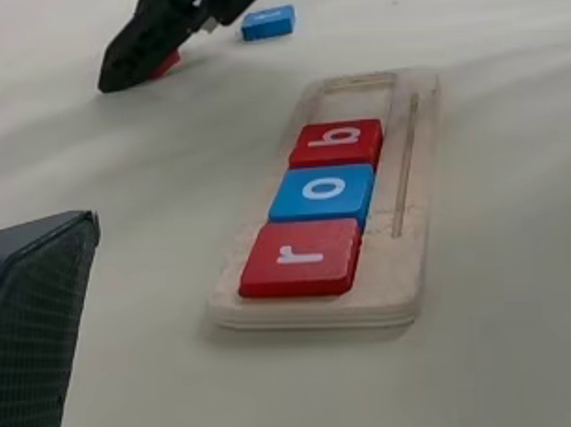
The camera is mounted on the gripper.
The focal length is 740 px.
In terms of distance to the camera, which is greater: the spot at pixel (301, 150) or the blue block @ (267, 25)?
the blue block @ (267, 25)
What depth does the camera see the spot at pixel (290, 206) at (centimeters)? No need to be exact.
about 25 cm
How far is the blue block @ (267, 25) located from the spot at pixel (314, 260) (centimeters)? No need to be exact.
about 25 cm
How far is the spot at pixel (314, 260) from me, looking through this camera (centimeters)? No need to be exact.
about 22 cm
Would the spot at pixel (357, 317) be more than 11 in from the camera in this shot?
nope
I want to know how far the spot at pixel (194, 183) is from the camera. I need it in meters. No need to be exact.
about 0.30 m
